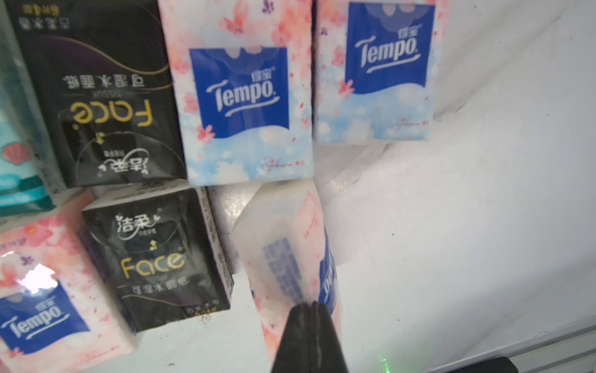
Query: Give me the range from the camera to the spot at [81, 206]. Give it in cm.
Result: 12.2 cm
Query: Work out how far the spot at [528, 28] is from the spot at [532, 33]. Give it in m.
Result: 0.004 m
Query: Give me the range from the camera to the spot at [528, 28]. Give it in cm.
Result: 12.8 cm
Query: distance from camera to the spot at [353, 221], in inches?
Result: 6.2 in
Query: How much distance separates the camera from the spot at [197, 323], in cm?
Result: 16.8 cm
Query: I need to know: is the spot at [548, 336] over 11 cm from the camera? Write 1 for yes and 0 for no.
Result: 1
